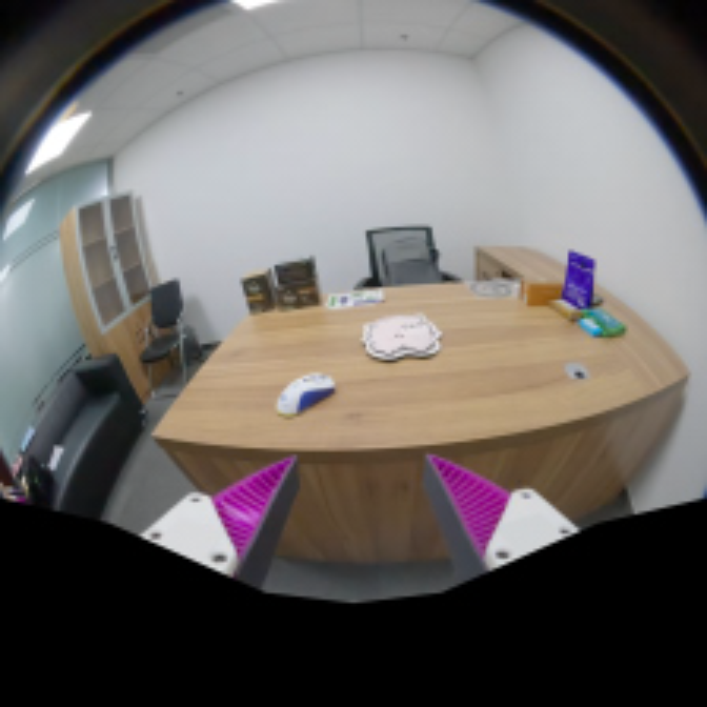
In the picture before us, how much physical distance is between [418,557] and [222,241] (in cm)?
252.1

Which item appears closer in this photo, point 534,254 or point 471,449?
point 471,449

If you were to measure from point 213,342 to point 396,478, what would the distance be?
2.629 meters

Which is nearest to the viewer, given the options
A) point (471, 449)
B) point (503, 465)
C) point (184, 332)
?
point (471, 449)

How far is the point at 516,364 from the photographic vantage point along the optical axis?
0.529 metres

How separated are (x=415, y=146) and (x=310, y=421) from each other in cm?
205.4

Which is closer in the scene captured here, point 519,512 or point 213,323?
point 519,512

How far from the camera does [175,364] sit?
2.431m

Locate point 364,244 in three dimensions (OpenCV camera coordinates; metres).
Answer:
(0.082, -0.839, 2.034)

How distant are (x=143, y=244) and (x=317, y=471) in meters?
2.806

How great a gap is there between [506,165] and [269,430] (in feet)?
7.805

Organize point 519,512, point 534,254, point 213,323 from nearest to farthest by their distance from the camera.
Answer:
1. point 519,512
2. point 534,254
3. point 213,323

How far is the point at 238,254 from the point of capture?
6.932ft

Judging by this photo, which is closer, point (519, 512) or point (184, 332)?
point (519, 512)

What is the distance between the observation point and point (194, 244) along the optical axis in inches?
81.01

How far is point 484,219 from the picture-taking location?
1821 millimetres

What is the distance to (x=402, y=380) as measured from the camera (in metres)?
0.549

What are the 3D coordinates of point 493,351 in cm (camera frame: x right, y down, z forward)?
(32.4, -0.2, 58.2)

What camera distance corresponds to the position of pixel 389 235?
166.0 centimetres

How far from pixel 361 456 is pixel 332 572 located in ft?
2.494

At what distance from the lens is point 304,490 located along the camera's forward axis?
20.02 inches

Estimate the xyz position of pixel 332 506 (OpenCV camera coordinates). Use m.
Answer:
(-0.046, 0.336, 0.536)

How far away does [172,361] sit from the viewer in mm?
2408
